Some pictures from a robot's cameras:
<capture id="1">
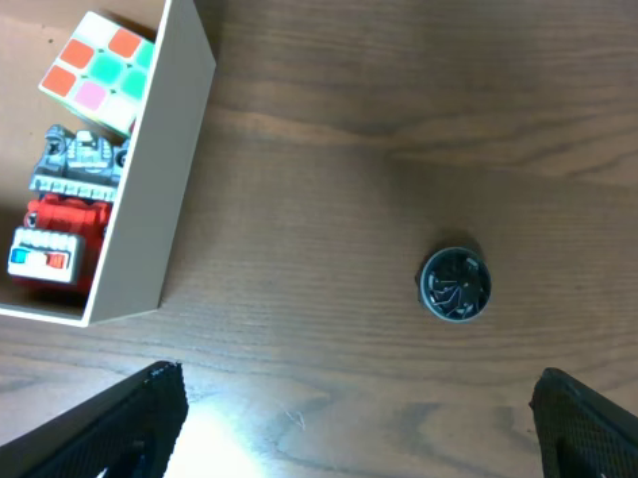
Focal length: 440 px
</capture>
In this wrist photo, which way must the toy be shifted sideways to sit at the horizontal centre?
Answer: Right.
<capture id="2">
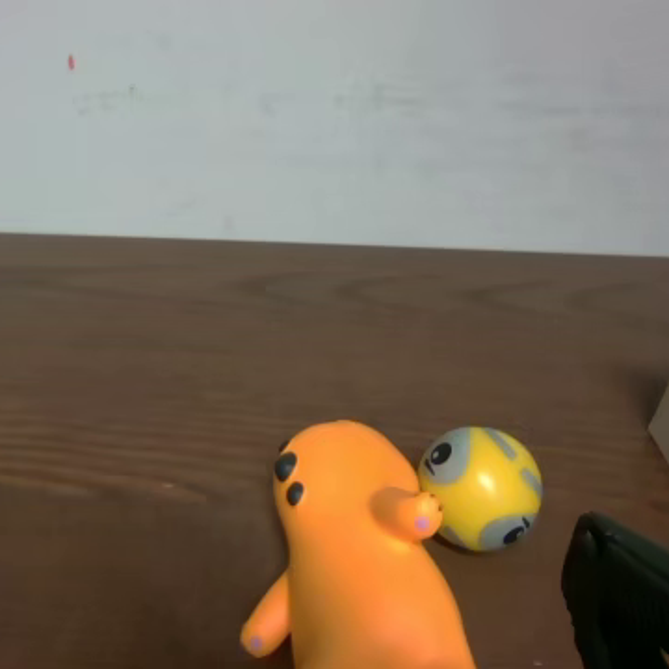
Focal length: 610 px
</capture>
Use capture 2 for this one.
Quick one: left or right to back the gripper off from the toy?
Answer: Left.
